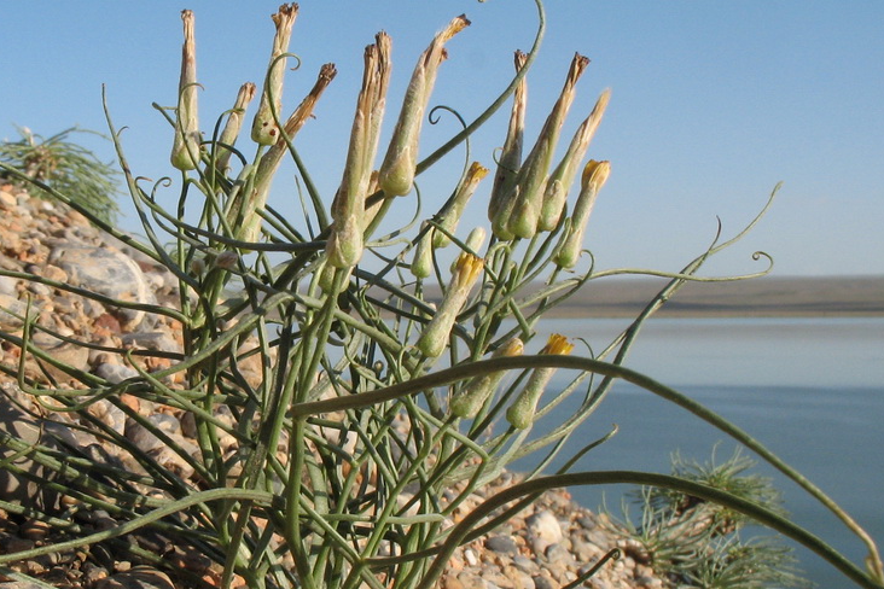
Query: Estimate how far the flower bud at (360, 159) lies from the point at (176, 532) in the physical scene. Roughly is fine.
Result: 0.14 meters.
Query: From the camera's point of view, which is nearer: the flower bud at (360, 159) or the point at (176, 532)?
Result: The flower bud at (360, 159).
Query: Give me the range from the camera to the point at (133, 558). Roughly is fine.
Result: 0.33 meters.
